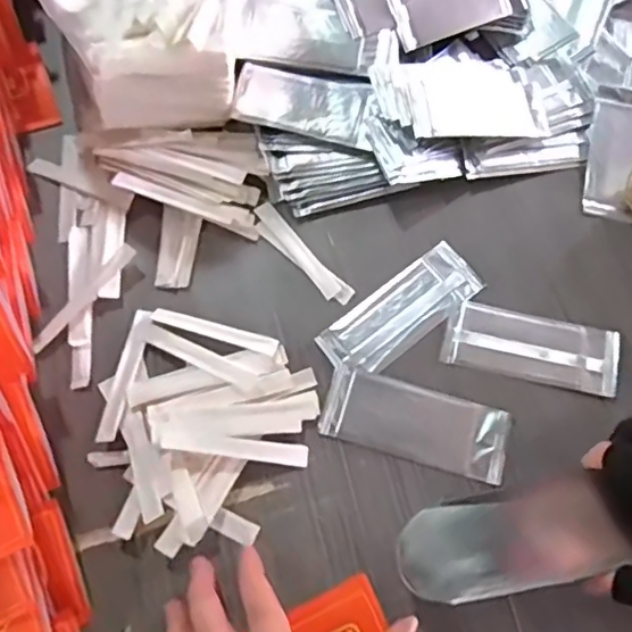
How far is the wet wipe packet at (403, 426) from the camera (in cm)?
42.6
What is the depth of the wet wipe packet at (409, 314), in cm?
46.0
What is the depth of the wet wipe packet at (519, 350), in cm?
45.5
